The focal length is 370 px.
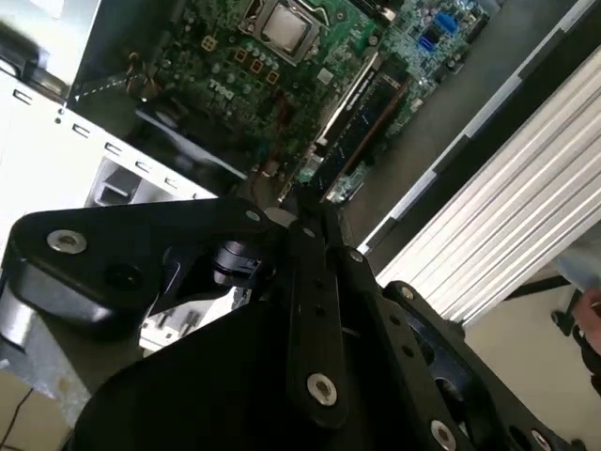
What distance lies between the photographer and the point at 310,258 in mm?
104

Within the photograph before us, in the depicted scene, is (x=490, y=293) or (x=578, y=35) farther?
(x=490, y=293)

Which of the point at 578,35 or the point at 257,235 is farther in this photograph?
the point at 578,35

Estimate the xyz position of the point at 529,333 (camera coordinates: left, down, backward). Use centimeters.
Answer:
(-107.8, 50.9, -172.7)

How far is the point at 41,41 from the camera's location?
0.232 metres

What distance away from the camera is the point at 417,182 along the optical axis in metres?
0.269

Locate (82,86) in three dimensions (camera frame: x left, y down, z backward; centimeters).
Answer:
(15.2, -9.6, -25.7)

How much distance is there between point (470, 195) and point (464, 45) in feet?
0.574

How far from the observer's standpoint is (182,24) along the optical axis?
35.4 cm

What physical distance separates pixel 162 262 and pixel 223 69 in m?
0.341

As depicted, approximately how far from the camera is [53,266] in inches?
2.49

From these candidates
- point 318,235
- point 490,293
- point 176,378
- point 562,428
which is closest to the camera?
point 176,378

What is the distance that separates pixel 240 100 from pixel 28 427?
8.223 feet

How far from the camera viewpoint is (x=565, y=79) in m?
0.228

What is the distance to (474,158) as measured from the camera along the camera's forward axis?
25.5 centimetres

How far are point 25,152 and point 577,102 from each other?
62.0 cm

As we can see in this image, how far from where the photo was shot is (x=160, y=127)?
0.852ft

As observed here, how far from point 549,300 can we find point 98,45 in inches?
75.16

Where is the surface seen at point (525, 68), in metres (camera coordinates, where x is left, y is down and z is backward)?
(-0.142, -0.098, -0.231)

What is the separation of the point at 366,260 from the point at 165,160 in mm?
192

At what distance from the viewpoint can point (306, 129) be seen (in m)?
0.401

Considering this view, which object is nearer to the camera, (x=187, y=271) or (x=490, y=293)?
(x=187, y=271)

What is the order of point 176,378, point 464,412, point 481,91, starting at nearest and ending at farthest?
point 176,378 → point 464,412 → point 481,91
